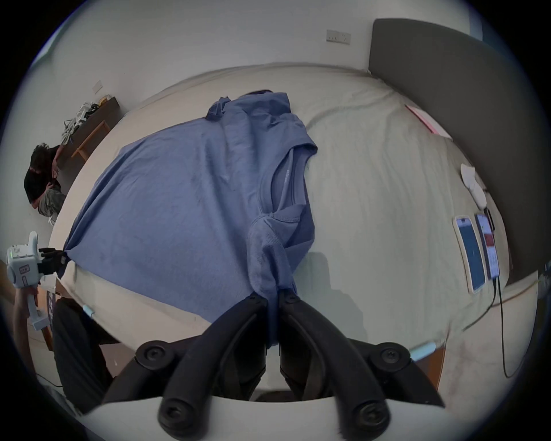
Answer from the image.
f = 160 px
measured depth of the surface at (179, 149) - 311 millimetres
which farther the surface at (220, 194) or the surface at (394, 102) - the surface at (394, 102)
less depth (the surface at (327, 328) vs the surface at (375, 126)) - the surface at (327, 328)
